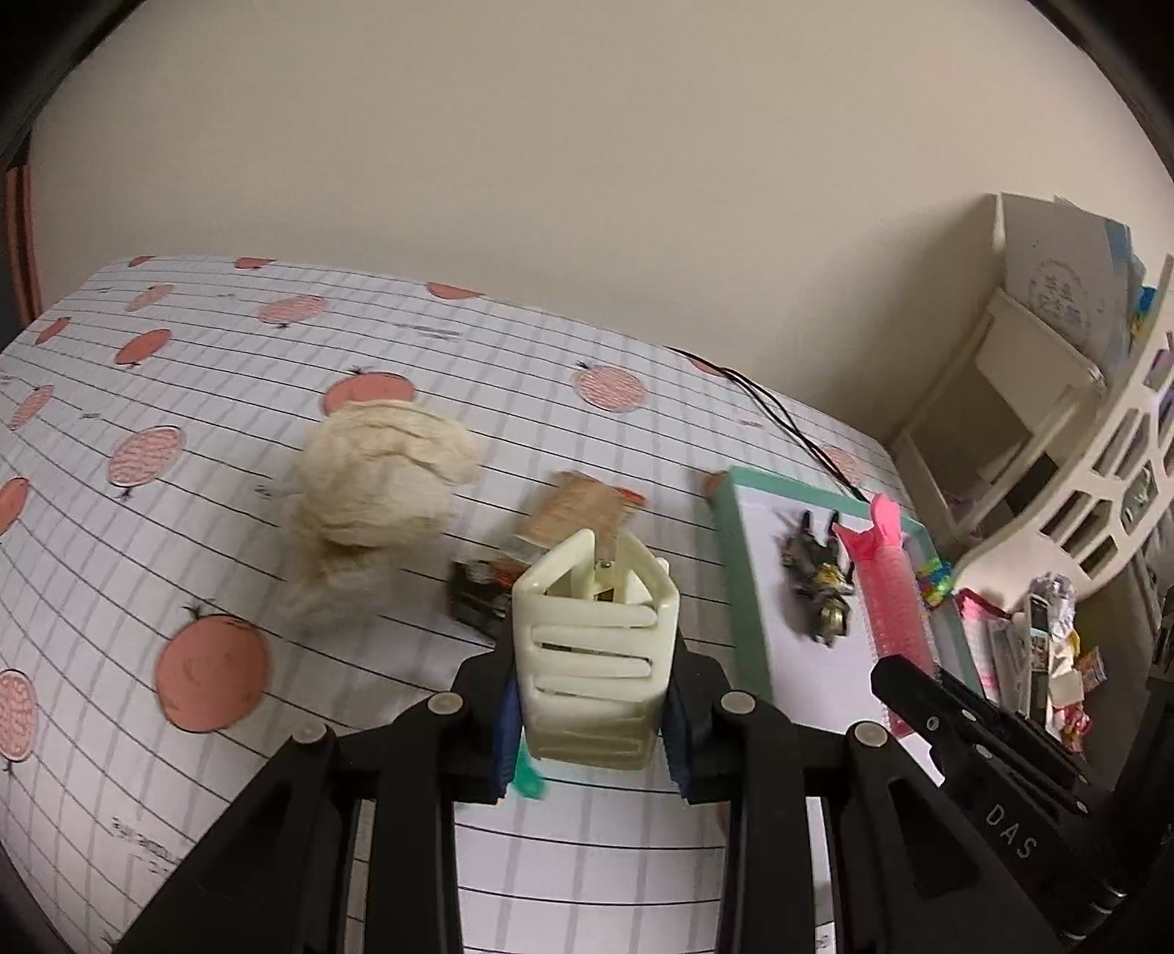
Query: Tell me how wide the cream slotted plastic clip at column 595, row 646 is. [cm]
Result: 3 cm
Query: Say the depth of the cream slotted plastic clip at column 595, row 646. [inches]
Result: 3 in
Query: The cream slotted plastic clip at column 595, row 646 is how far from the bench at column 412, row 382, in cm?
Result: 29 cm
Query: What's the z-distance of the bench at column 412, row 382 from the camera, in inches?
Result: 12 in
